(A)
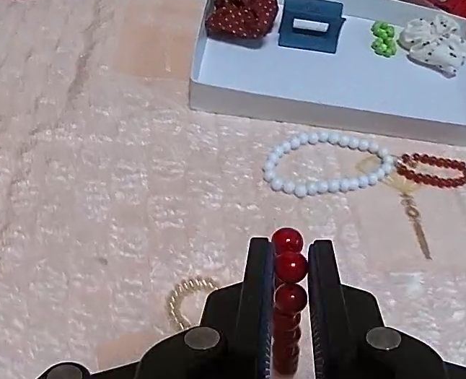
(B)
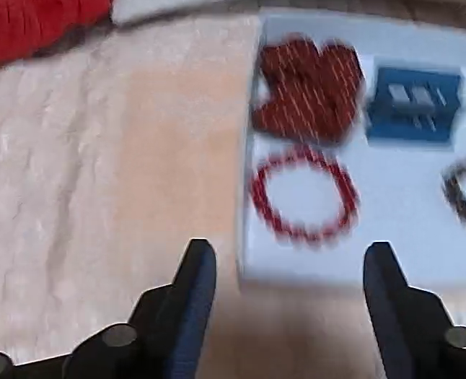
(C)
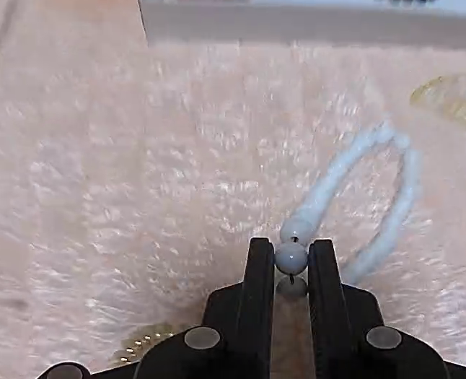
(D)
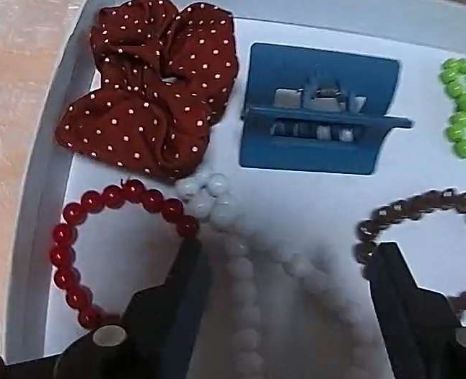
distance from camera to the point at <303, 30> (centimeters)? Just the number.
23.4
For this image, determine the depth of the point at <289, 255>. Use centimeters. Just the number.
18.1
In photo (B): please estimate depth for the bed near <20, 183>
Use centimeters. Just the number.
27.4
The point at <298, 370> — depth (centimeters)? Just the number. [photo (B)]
21.3
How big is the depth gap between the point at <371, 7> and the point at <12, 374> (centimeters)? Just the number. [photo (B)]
30.7
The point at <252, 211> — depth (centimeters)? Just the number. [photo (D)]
18.8
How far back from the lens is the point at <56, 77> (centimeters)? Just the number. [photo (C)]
23.2
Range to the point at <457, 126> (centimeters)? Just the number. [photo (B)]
29.8
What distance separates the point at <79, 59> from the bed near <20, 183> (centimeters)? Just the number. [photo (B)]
11.7
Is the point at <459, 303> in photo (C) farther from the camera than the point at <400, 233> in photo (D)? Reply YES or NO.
NO
